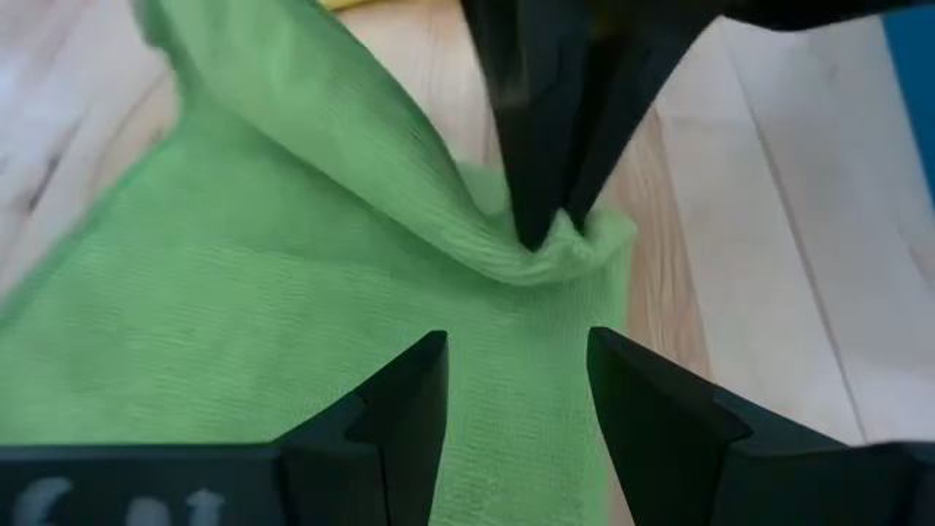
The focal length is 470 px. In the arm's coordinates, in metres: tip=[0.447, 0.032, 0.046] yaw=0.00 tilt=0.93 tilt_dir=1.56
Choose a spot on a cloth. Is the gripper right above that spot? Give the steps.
Cloth: pixel (289, 243)
Where the gripper would land: (502, 409)
Offset right in the picture ≈ -0.077 m
Offset up in the picture ≈ 0.060 m
Picture right, in the arm's axes = (cos(yaw), sin(yaw)) = (cos(0.00), sin(0.00)) = (1.000, 0.000)
Picture up, in the arm's axes = (-sin(yaw), cos(yaw)) = (0.000, 1.000)
Move = offset right × picture right + offset up × picture up = -0.077 × (1.000, 0.000) + 0.060 × (0.000, 1.000) = (-0.077, 0.060) m
New position = tip + move = (0.447, 0.032) + (-0.077, 0.060) = (0.370, 0.092) m
Distance to move = √((-0.077)² + 0.060²) = 0.098 m
Lined up (within 0.02 m)? 0.098 ≥ 0.02, so no
